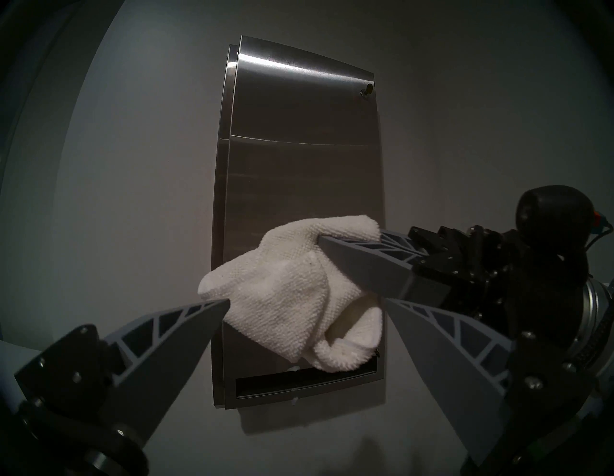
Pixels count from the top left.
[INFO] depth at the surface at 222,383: 35 centimetres.
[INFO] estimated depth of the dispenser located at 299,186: 41 centimetres.
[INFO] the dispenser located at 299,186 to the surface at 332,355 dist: 32 centimetres.
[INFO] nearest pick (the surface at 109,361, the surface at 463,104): The surface at 109,361.
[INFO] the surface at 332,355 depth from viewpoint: 14 centimetres.
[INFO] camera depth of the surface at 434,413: 56 centimetres.
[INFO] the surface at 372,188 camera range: 47 centimetres.
